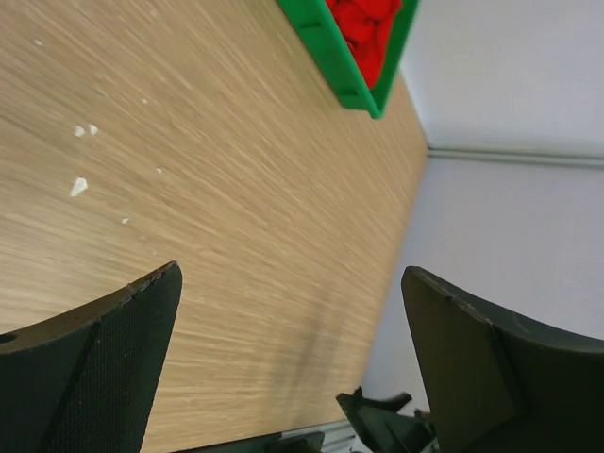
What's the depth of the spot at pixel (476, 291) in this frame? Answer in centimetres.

Approximately 86.4 centimetres.

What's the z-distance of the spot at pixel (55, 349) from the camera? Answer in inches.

That's 2.8 inches.

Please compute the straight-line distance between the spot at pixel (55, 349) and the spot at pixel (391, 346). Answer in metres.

Just about 0.910 metres.

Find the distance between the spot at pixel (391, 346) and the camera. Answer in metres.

It's 0.902 metres away.

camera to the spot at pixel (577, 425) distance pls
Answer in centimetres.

Somewhere near 6.3 centimetres.

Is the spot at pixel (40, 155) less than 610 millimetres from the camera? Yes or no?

yes

